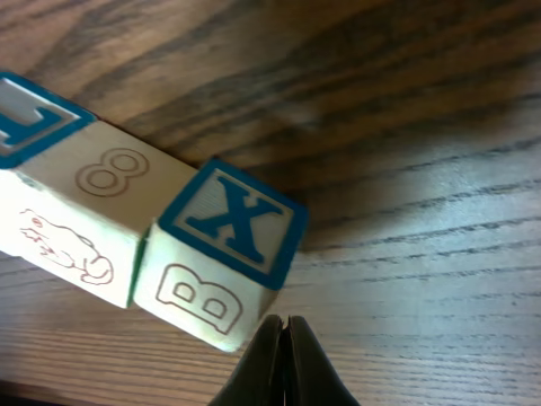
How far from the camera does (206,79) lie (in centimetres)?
8.5

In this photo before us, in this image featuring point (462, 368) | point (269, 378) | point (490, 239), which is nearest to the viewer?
point (269, 378)

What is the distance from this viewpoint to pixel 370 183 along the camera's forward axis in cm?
8.8

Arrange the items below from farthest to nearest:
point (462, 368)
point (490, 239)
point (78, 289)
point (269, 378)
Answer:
point (78, 289) → point (462, 368) → point (490, 239) → point (269, 378)

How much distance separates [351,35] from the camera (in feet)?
0.232

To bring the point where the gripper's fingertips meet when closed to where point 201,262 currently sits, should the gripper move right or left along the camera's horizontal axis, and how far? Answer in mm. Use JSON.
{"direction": "left", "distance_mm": 18}

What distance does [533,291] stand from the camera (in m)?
0.091

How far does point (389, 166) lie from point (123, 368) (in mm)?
176

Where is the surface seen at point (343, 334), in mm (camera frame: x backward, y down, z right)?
(-123, 44, 25)

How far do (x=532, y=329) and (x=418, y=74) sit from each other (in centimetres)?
7.9

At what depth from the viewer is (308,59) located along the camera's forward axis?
0.249 ft

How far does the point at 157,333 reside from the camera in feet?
0.525

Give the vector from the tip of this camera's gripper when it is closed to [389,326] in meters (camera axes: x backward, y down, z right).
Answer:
(-0.019, 0.005, 0.034)

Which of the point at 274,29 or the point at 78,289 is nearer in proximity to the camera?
the point at 274,29

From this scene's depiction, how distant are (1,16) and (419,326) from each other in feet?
0.465

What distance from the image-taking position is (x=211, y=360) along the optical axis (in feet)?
0.524

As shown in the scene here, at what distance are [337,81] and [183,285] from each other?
5.5 centimetres

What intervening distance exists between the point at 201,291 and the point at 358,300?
0.175 feet

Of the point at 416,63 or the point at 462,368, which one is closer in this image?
the point at 416,63

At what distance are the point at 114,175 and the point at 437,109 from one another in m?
0.073

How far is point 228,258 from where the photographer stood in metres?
0.077

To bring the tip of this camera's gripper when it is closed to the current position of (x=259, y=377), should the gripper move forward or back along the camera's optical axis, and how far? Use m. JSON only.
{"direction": "back", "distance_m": 0.032}

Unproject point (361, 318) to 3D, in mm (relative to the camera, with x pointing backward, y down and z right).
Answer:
(-116, 37, 29)

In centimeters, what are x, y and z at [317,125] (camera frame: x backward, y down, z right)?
(-8.3, -1.8, 1.1)

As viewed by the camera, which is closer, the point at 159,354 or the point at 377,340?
the point at 377,340

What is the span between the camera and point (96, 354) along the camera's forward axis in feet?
0.629

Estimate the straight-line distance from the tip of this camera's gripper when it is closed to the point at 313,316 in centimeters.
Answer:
3.0
